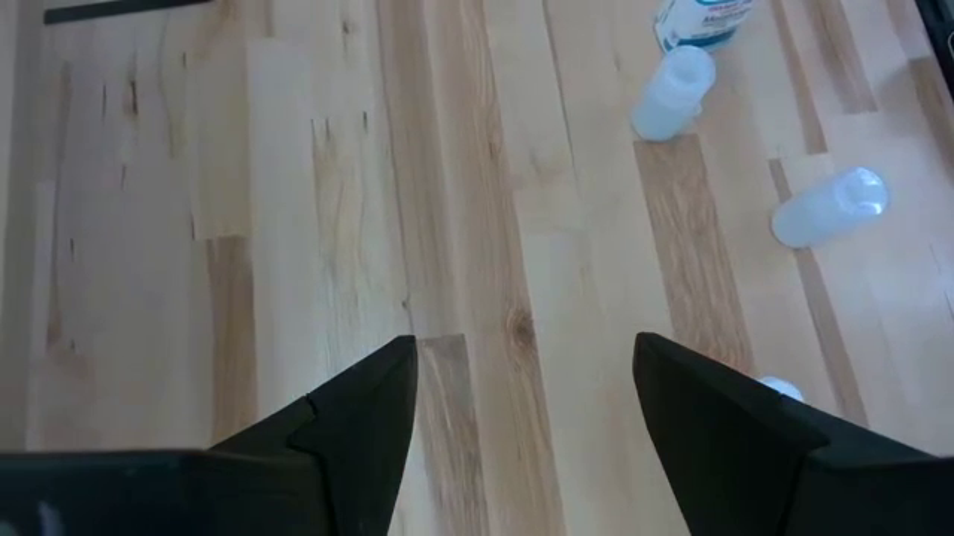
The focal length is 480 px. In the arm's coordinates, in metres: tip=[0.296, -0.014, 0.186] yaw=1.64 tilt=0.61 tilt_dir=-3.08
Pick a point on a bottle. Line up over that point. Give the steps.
Bottle: pixel (667, 110)
Where the gripper would land: (500, 387)
Error right in the picture: about 0.104 m
Error up in the picture: about 0.164 m
Picture right, in the arm's axes = (cos(yaw), sin(yaw)) = (cos(1.64), sin(1.64)) = (-0.069, 0.998)
Picture up, in the arm's axes = (-sin(yaw), cos(yaw)) = (-0.998, -0.069)
Move = error right * picture right + error up * picture up = 0.104 * (-0.069, 0.998) + 0.164 * (-0.998, -0.069) = (-0.171, 0.092) m
New position = tip + move = (0.296, -0.014) + (-0.171, 0.092) = (0.125, 0.078) m
Distance to move = sqrt((-0.171)^2 + 0.092^2) = 0.194 m
Lined up to begin with (within 0.02 m)? 0.194 >= 0.02, so no
